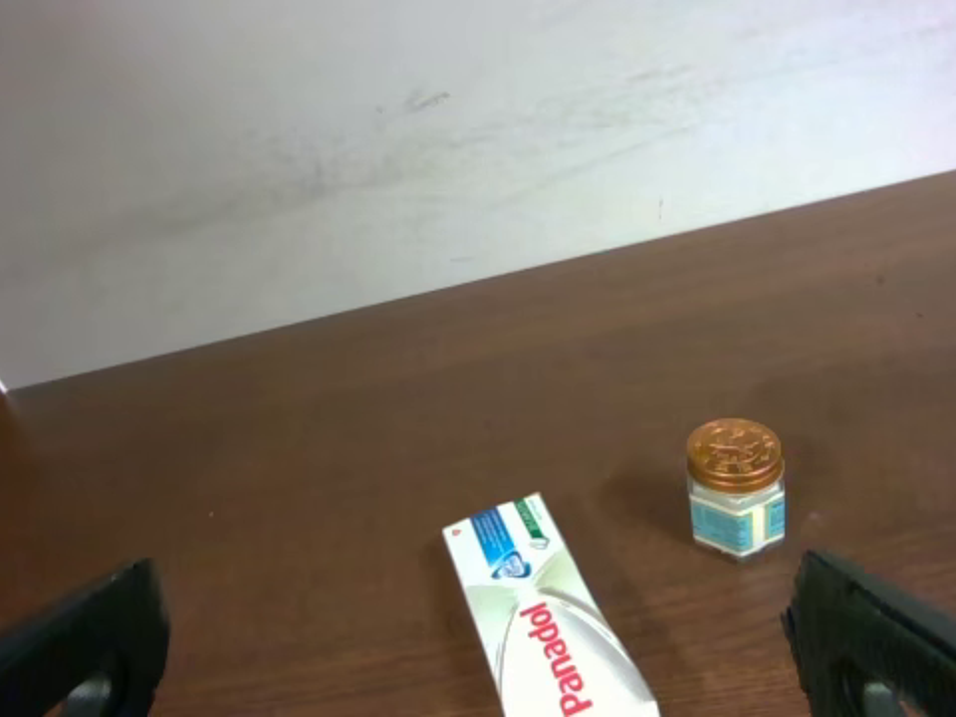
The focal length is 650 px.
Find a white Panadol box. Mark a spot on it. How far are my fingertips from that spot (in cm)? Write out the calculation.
Where the fingertips would meet: pixel (477, 589), depth: about 9.5 cm
White Panadol box: pixel (564, 670), depth: about 23.4 cm
Ahead = object depth - fingertip depth = 23.4 - 9.5 = 13.9 cm
Right of the fingertips: about 3.0 cm
Down from the fingertips: about 7.8 cm
Distance = sqrt(ahead^2 + right^2 + down^2) = sqrt(13.9^2 + 3.0^2 + 7.8^2) = 16.2 cm
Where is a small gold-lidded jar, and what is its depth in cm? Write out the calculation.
Pixel: (731, 447)
Edges: (735, 419), (735, 556)
Size in the image = 556 - 419 = 137 px
True size: about 6.1 cm
Distance from the camera = focal length * true size / size in the image = 650 * 6.1 / 137 = 28.9 cm
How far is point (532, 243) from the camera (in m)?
0.622
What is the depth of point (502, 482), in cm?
37.6
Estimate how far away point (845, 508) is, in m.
0.301
